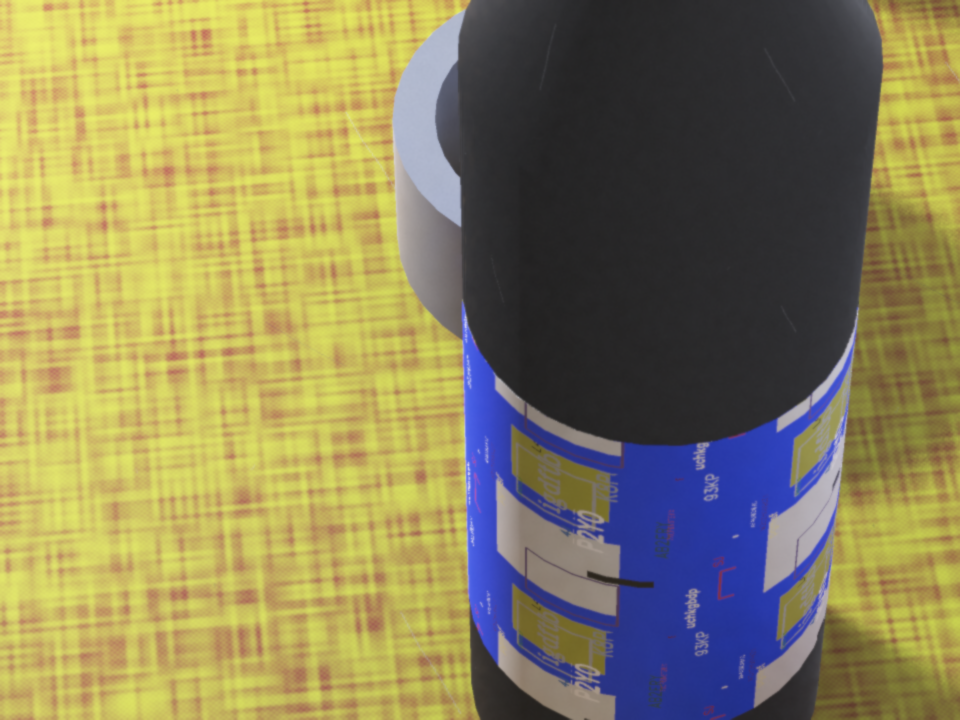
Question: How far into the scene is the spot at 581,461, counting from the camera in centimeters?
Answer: 85.8 centimeters

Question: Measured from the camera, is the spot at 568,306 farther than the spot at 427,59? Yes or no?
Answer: no

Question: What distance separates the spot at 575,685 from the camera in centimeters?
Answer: 92.9 centimeters

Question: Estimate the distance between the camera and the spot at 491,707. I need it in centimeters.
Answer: 97.2 centimeters

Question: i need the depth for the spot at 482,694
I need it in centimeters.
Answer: 97.6 centimeters

